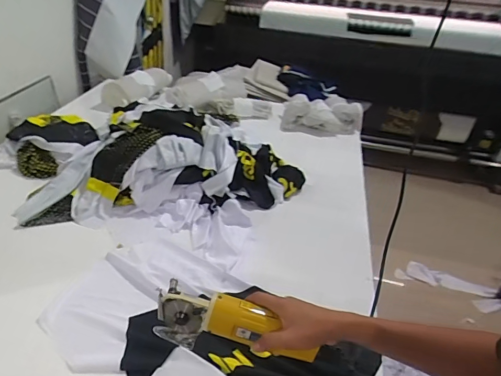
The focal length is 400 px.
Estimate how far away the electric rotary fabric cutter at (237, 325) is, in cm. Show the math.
Edge pixels: (157, 306), (318, 353)
Physical span across the line of sight ≈ 25.4 cm
Apparent span = √((318 − 157)² + (353 − 306)²) = 168 px
Depth = focal length × physical span ÷ apparent span = 400 × 25.4 ÷ 168 = 60.5 cm
